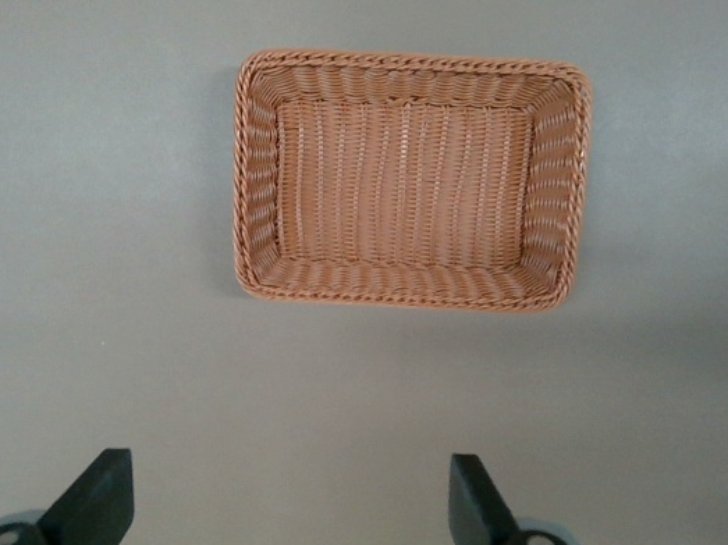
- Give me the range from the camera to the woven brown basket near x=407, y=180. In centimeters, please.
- 58.9 centimeters
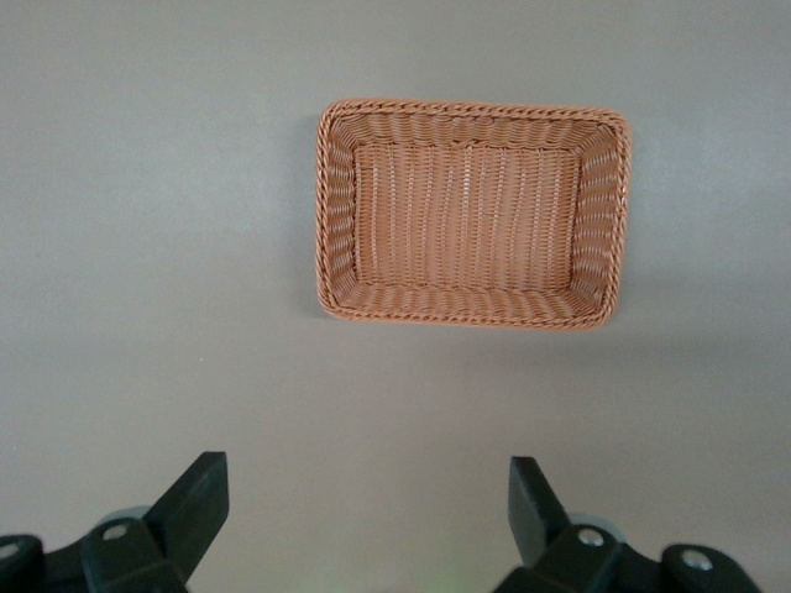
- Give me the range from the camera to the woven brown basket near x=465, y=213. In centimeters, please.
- 59.2 centimeters
